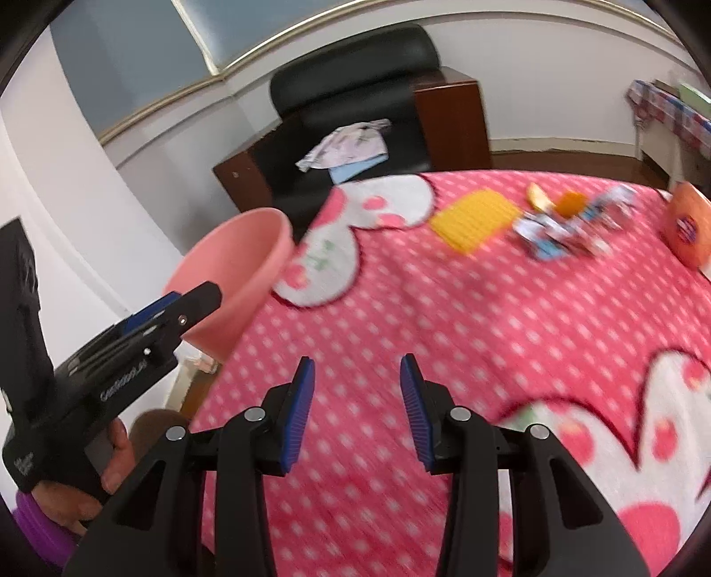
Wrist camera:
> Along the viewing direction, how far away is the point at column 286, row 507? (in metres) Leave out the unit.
0.137
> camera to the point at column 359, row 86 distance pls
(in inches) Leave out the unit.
38.0
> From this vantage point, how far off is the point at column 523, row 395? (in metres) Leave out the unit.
0.139
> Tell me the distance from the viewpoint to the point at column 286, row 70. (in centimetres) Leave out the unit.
98.4
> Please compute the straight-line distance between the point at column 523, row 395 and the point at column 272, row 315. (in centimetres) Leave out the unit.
22.3
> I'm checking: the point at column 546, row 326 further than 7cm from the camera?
Yes.
